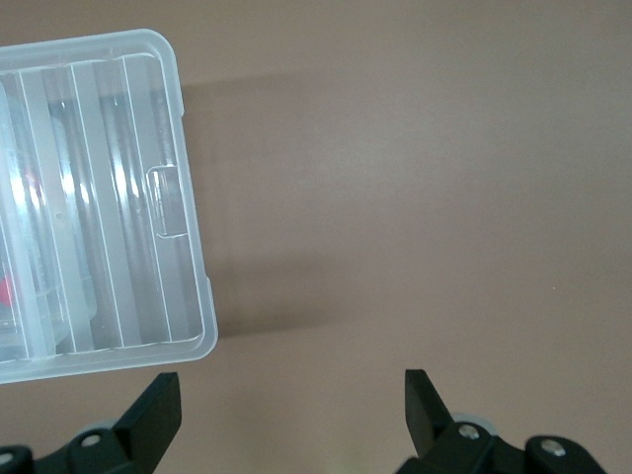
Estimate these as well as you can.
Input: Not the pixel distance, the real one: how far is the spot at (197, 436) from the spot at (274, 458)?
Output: Around 5.6 inches
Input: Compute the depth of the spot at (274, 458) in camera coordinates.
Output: Around 26.6 inches
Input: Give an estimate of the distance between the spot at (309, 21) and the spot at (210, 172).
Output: Around 11.4 inches
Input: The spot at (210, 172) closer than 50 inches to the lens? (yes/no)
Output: Yes
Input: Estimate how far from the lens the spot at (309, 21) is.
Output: Around 23.8 inches
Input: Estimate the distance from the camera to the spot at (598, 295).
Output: Around 25.6 inches
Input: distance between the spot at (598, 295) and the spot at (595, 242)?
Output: Around 3.7 inches
